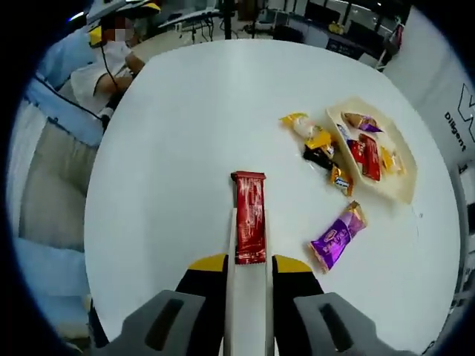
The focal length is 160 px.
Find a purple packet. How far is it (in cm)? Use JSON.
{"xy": [329, 246], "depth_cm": 13.3}
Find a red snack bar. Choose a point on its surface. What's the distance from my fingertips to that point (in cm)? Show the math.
Where the fingertips would meet: at (260, 249), depth: about 12.8 cm
Red snack bar: at (249, 183), depth: about 15.2 cm
Forward = object depth - fingertip depth = 15.2 - 12.8 = 2.4 cm
Right of the fingertips: about -0.9 cm
Down from the fingertips: about -5.7 cm
Distance = sqrt(forward^2 + right^2 + down^2) = sqrt(2.4^2 + (-0.9)^2 + (-5.7)^2) = 6.2 cm
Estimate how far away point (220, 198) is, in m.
0.165
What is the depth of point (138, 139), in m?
0.195
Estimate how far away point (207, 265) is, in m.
0.085
